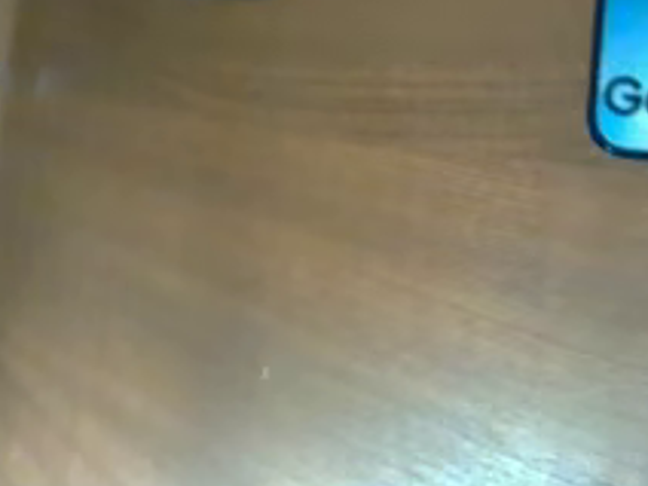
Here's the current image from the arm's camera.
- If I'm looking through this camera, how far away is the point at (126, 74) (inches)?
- Maybe 26.8 in.
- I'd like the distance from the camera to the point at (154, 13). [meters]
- About 0.652 m from the camera.
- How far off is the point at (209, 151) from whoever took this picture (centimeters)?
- It's about 57.3 cm away.
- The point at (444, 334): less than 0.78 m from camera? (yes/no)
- yes
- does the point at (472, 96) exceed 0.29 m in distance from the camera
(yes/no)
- yes
